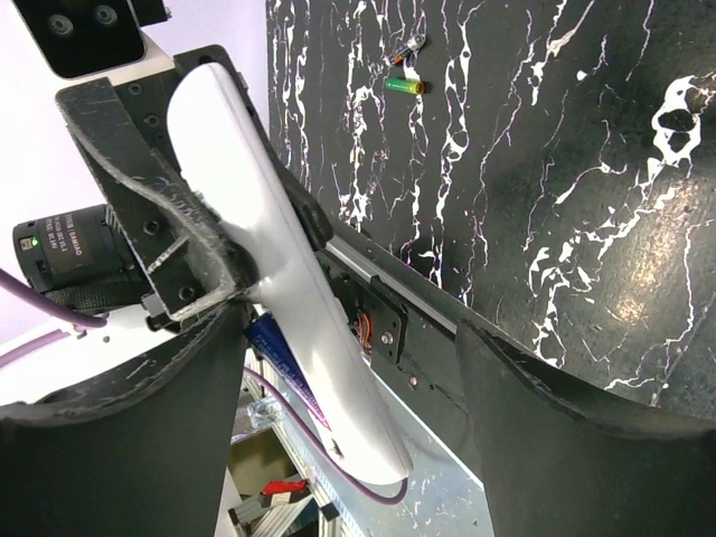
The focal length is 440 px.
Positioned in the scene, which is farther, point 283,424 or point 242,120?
point 283,424

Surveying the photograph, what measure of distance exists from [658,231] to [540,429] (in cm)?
21.6

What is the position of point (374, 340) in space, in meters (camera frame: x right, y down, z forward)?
(0.014, 0.080, 0.524)

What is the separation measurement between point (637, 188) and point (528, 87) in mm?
99

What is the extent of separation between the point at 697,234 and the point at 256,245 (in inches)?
9.22

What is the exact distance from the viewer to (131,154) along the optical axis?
15.8cm

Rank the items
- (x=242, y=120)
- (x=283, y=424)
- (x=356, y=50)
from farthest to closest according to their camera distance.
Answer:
(x=283, y=424), (x=356, y=50), (x=242, y=120)

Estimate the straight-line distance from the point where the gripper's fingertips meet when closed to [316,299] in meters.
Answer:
0.027

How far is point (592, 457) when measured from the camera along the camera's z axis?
6.8 cm

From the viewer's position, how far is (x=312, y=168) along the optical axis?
574 mm

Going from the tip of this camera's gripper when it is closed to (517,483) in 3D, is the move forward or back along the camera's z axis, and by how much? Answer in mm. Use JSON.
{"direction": "back", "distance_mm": 52}

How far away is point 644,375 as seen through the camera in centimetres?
27.1

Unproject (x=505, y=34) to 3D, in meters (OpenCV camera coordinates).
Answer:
(0.098, -0.164, 0.298)

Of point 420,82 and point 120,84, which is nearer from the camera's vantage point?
point 120,84

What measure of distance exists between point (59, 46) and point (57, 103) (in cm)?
3.2

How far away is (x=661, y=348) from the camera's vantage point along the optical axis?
0.850 ft

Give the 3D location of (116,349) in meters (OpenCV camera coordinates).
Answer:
(-0.178, 0.055, 0.315)

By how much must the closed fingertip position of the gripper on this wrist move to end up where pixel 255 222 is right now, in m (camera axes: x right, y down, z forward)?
(-0.028, -0.034, -0.026)

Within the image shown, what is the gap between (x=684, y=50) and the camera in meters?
0.218

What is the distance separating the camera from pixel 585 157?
0.892ft

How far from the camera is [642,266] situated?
258 millimetres

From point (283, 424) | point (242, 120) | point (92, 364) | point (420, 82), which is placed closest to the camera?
point (242, 120)

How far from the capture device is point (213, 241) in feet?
0.390

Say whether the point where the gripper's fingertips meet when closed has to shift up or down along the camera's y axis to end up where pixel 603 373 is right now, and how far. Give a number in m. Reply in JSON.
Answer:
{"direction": "down", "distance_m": 0.048}

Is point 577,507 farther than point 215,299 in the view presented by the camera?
No

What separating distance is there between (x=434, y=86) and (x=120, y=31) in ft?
0.804

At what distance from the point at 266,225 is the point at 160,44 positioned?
57.6 centimetres
